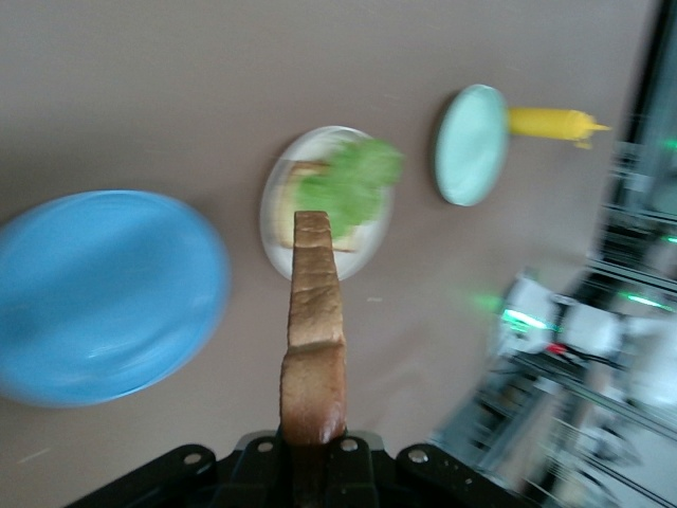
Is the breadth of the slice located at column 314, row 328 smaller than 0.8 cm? No
